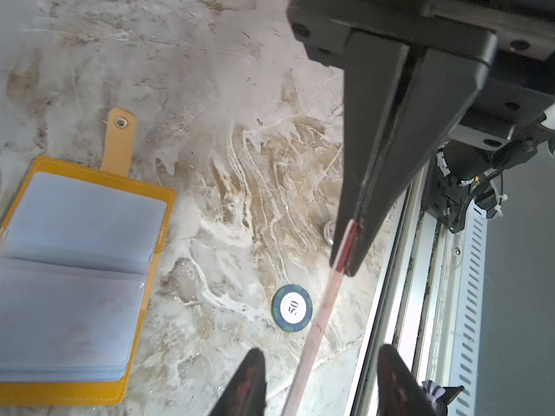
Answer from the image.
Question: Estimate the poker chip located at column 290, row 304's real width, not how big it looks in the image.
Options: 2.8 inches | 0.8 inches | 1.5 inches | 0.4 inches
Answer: 1.5 inches

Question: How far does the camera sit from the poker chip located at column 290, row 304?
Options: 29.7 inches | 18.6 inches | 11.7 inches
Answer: 11.7 inches

